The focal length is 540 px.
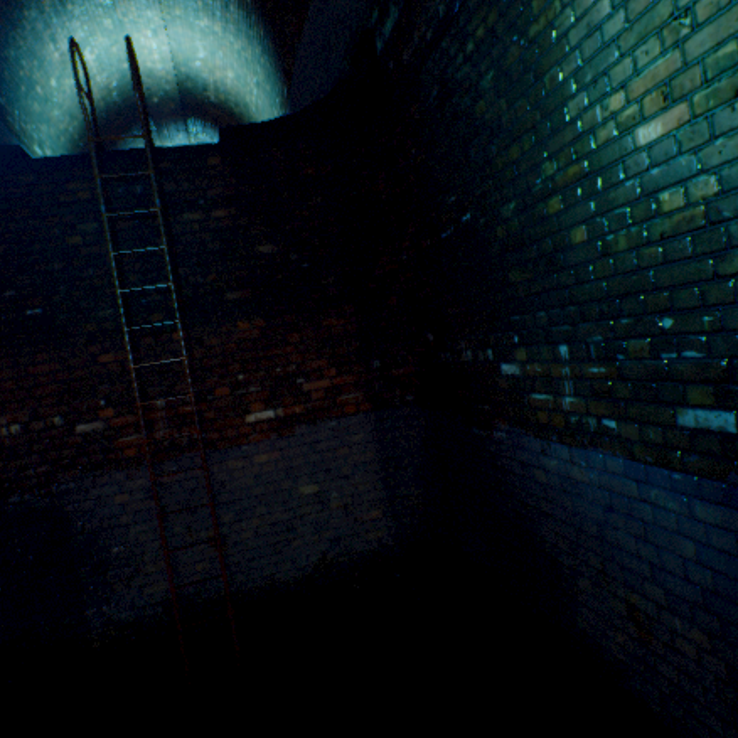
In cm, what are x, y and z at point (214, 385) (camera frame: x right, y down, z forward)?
(-140, 14, 480)

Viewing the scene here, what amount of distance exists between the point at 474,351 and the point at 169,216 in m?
2.91

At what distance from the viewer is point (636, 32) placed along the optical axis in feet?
6.77

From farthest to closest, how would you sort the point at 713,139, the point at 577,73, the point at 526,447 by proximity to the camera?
the point at 526,447, the point at 577,73, the point at 713,139

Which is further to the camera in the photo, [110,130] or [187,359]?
[110,130]

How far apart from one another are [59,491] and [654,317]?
4589 millimetres

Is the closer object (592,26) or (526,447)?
(592,26)

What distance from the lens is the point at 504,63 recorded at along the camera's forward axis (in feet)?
9.57

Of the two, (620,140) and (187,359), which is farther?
(187,359)

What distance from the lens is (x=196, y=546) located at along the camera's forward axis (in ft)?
15.7

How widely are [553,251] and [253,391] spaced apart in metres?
3.00

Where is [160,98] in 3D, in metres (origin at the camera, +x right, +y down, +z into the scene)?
(-5.18, -6.69, 13.02)

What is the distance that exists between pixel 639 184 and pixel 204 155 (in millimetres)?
3812

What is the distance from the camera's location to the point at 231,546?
16.0 feet

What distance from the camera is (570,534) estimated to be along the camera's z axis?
10.3ft

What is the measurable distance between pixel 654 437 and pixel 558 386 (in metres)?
0.68

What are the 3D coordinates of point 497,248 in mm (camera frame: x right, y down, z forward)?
(786, -744, 3342)

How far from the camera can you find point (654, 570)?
2528 mm

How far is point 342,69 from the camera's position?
5848 mm

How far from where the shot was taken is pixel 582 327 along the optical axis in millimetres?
2703

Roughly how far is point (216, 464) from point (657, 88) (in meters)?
4.17

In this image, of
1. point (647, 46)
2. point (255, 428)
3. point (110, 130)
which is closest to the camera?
point (647, 46)

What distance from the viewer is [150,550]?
4694 mm
